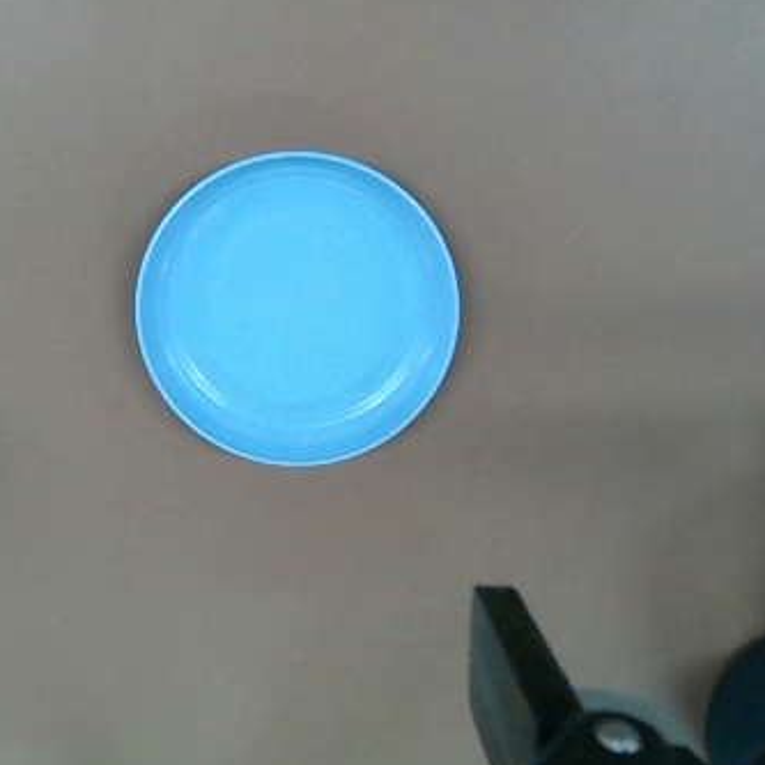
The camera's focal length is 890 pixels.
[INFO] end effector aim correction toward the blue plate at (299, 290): Right 2.9 centimeters, up 0.9 centimeters.
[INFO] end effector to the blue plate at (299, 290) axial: 40.2 centimeters.
